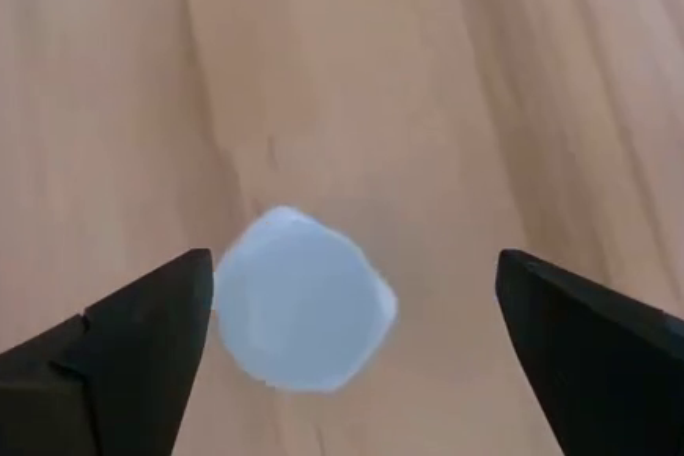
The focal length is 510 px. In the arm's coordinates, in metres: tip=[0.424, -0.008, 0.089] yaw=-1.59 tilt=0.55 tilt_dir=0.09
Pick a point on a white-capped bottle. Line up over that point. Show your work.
White-capped bottle: at (302, 297)
Going straight down, the gripper lands at: (359, 270)
Error right in the image ≈ -0.015 m
Error up in the image ≈ -0.007 m
Image right, in the arm's axes = (cos(yaw), sin(yaw)) = (cos(-1.59), sin(-1.59)) = (-0.019, -1.000)
Image up, in the arm's axes = (-sin(yaw), cos(yaw)) = (1.000, -0.019)
Move = error right × image right + error up × image up = -0.015 × (-0.019, -1.000) + (-0.007) × (1.000, -0.019) = (-0.007, 0.015) m
Goal = tip + move = (0.424, -0.008) + (-0.007, 0.015) = (0.417, 0.007) m
Distance to move = √((-0.007)² + 0.015²) = 0.017 m
Lined up before moving (within 0.02 m)? 0.017 < 0.02, so yes
